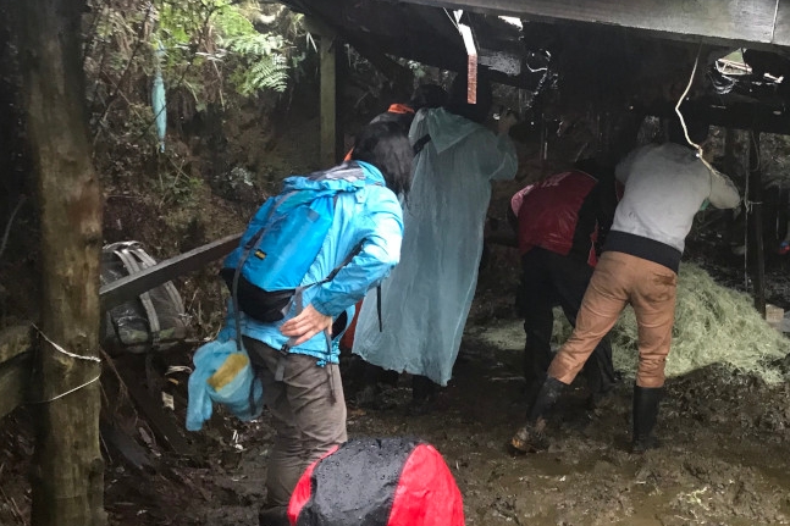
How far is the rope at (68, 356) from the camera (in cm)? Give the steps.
Edge pixels: (39, 327), (39, 403)
Physical size ≈ 22.2 cm
Size in pixels = 403 - 327 = 76 px
Focal length ≈ 710 px
Distance from the camera = focal length × physical size / size in pixels = 710 × 22.2 / 76 = 207.4 cm
